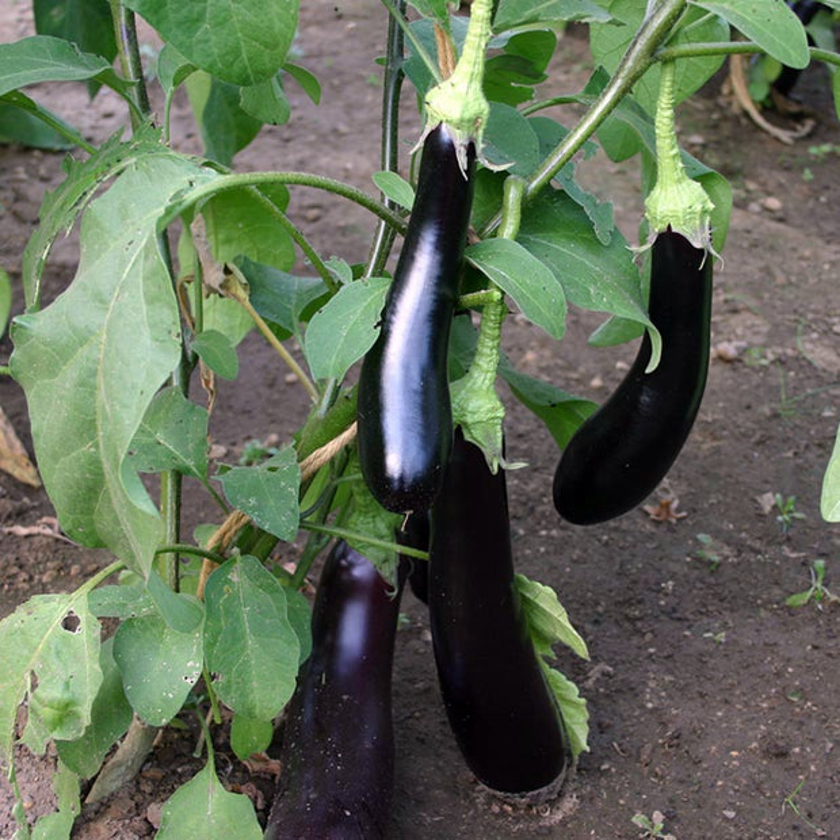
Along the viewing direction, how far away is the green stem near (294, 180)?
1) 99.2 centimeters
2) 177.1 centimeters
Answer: 1
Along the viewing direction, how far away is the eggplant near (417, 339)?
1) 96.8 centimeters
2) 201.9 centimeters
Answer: 1
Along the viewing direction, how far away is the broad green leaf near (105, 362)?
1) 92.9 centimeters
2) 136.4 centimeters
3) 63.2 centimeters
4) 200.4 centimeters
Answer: 1
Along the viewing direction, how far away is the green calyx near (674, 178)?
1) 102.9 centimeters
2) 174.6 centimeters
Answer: 1
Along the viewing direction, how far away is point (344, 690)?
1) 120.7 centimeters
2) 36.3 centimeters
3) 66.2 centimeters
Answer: 1
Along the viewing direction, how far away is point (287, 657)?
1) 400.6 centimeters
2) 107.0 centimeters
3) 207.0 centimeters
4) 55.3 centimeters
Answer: 2
